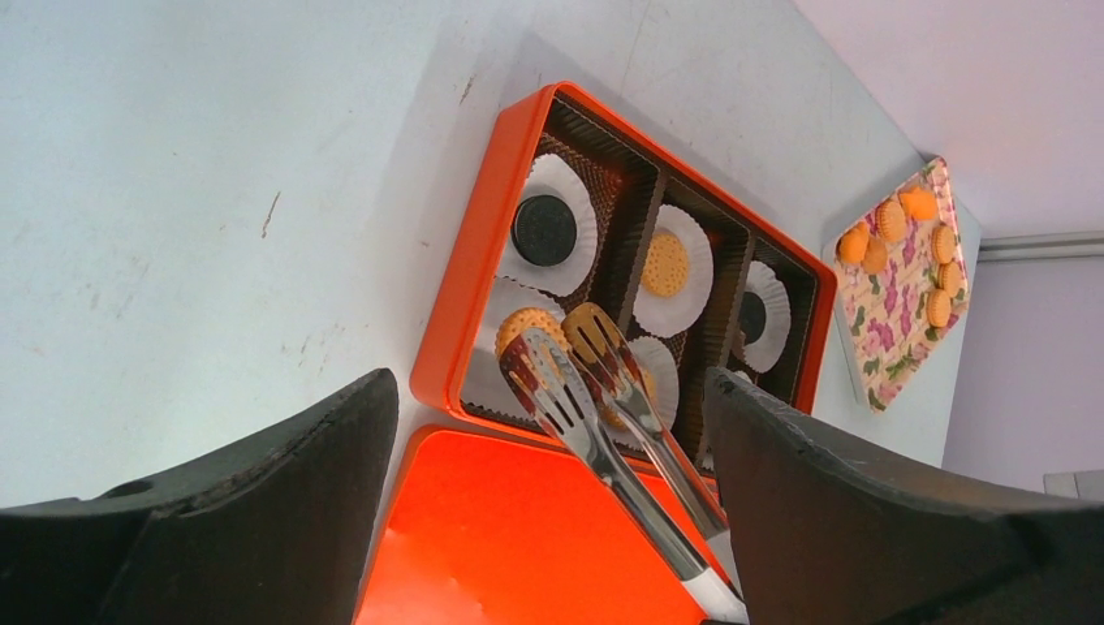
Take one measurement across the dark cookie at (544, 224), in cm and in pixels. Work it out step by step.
Real span ≈ 4.5 cm
Opposite edges: (544, 195), (544, 266)
Span in the image = 266 − 195 = 71 px
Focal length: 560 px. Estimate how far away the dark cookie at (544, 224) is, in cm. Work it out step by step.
Depth = focal length × real span ÷ span in the image = 560 × 4.5 ÷ 71 = 35.5 cm
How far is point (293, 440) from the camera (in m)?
0.10
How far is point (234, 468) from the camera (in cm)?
8.3
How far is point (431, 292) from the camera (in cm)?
33.4
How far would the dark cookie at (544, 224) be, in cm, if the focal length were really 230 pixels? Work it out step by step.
Depth = focal length × real span ÷ span in the image = 230 × 4.5 ÷ 71 = 14.6 cm
